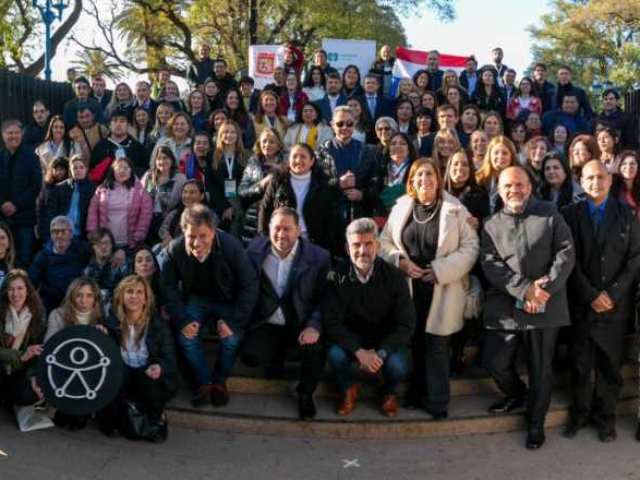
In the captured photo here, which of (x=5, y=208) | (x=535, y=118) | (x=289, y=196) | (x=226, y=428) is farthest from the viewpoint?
(x=535, y=118)

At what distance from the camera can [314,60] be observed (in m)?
11.1

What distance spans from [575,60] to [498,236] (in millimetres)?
33928

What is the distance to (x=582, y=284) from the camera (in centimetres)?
492

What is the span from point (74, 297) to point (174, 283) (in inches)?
27.9

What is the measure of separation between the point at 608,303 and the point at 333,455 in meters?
2.21

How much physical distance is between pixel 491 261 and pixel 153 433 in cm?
268

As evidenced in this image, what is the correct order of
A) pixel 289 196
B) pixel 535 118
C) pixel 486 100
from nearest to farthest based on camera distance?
1. pixel 289 196
2. pixel 535 118
3. pixel 486 100

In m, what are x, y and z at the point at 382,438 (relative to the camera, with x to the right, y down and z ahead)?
(0.46, 1.44, 5.10)

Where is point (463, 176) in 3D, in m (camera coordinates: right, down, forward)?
(1.17, -0.52, 5.64)

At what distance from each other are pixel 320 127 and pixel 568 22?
1200 inches

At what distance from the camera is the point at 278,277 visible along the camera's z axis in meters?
5.49

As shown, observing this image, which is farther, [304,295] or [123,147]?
[123,147]

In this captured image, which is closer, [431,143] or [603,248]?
[603,248]

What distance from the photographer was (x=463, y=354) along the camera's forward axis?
19.2ft

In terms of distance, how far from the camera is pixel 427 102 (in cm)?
940

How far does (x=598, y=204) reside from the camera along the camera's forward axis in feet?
16.6

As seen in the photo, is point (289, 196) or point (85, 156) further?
point (85, 156)

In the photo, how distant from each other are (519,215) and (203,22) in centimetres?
2491

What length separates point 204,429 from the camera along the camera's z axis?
209 inches

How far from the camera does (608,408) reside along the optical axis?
5.00 meters

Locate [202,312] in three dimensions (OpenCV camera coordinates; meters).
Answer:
(-0.91, 0.56, 5.59)

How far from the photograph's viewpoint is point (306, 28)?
2851cm
